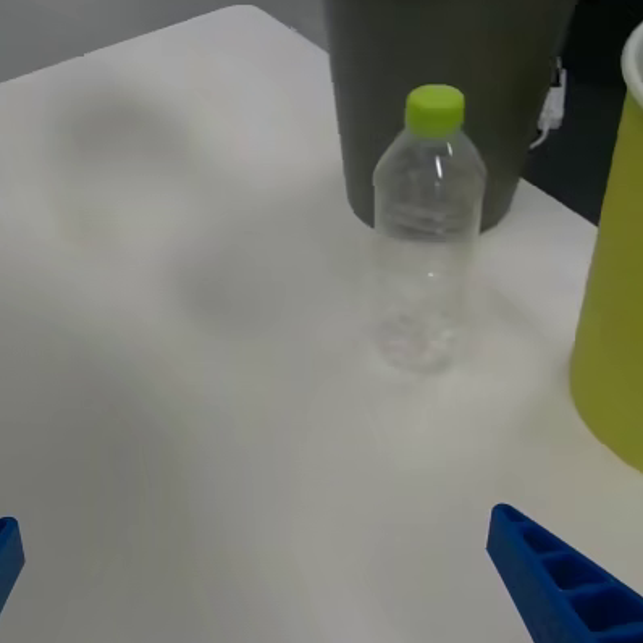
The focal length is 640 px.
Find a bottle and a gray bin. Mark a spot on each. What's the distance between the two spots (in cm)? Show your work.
Bottle: pixel (430, 254), depth ~ 38.9 cm
Gray bin: pixel (449, 33), depth ~ 41.3 cm
Offset in the image plane ~ 15.0 cm
Depth offset = 41.3 - 38.9 = 2.4 cm
Distance = sqrt(offset in the image plane**2 + depth offset**2) = sqrt(15.0**2 + 2.4**2) = 15.2 cm
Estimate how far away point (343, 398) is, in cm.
46.8
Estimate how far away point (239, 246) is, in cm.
60.0
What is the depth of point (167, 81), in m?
0.849
